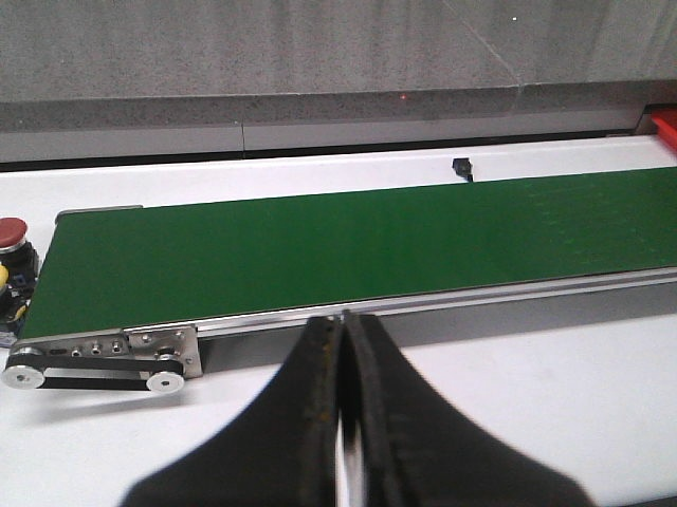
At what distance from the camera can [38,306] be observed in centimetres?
40.9

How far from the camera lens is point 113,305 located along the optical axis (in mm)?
413

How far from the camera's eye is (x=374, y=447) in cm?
7.0

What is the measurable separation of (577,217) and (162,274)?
39.2 cm

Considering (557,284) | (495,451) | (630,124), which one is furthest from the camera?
(630,124)

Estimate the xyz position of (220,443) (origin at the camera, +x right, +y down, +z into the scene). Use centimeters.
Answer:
(-1.5, 2.8, 6.8)

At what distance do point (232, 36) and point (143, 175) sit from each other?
25.7 centimetres

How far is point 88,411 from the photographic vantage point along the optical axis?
41.9cm

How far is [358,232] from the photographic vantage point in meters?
0.489

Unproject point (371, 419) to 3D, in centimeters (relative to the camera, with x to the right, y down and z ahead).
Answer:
(0.5, 2.8, 7.7)

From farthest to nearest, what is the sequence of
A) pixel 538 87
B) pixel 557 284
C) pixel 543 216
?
pixel 538 87, pixel 543 216, pixel 557 284

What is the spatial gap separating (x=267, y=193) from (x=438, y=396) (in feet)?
1.889

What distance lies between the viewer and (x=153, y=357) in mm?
415

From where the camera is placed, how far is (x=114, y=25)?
2.546 ft

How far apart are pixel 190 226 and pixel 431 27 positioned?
1.784 ft

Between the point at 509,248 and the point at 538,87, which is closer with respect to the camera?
the point at 509,248

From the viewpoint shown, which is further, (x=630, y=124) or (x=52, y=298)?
(x=630, y=124)

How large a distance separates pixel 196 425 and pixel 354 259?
0.187m

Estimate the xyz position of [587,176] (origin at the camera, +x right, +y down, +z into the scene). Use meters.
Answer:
(0.268, -0.057, 0.563)

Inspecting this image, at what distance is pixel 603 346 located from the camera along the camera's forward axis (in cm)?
48.5

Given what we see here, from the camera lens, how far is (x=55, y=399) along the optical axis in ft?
1.393

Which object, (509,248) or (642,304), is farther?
(642,304)

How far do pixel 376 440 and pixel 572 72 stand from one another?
0.756m
